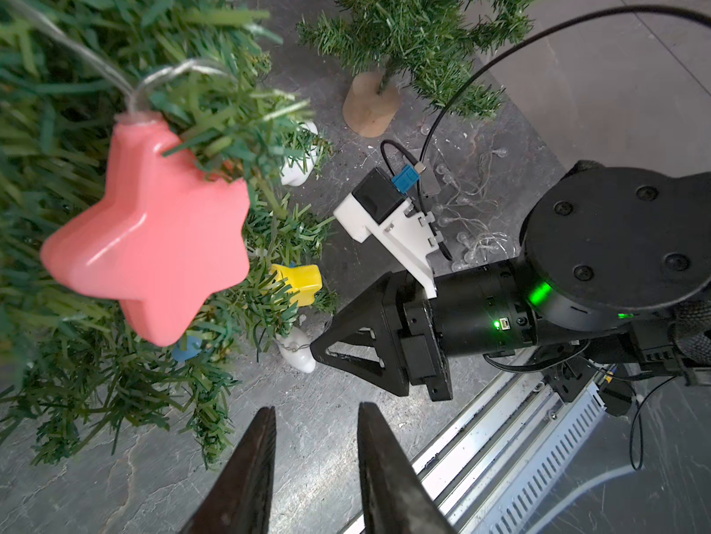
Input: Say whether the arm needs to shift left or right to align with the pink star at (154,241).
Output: Left, I think.
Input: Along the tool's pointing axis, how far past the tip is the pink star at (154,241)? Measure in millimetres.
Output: 10 millimetres or so.
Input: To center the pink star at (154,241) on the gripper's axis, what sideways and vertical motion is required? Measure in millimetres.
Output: Move the gripper 43 millimetres to the left and 56 millimetres up.
